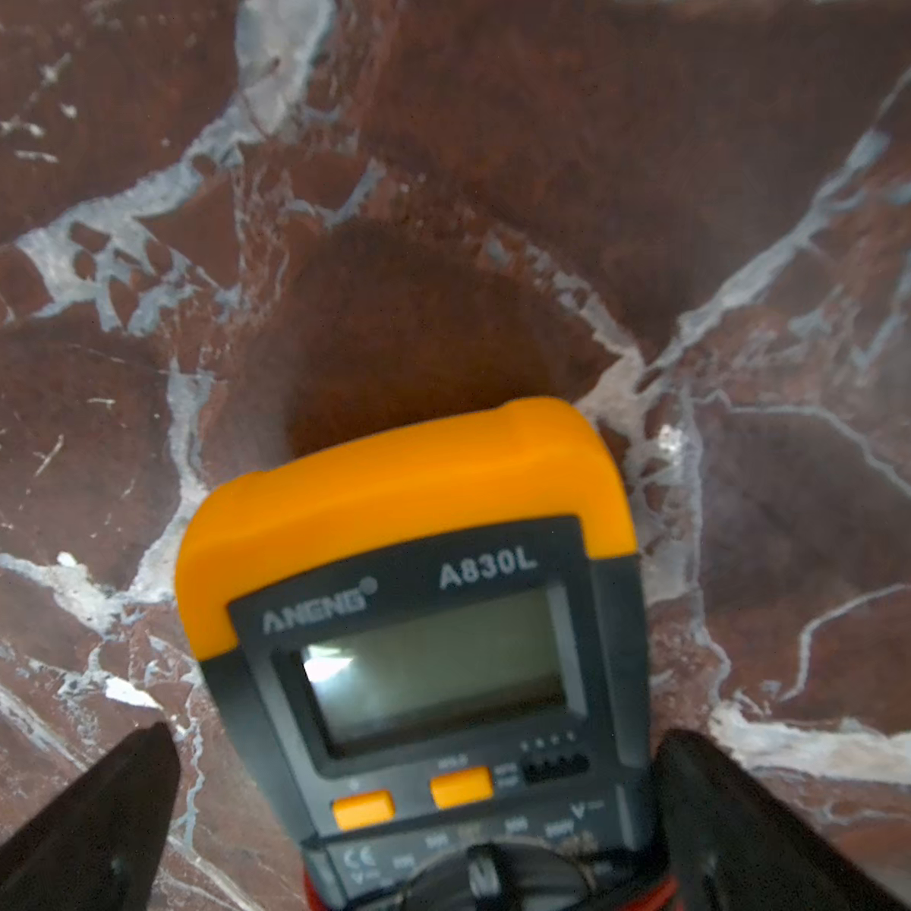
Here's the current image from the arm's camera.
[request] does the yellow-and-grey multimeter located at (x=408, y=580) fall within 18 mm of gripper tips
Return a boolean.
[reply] false
